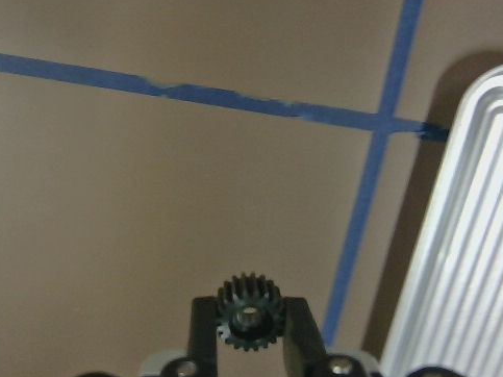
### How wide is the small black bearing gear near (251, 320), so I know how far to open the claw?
2.0 centimeters

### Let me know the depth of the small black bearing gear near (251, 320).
14.7 centimeters

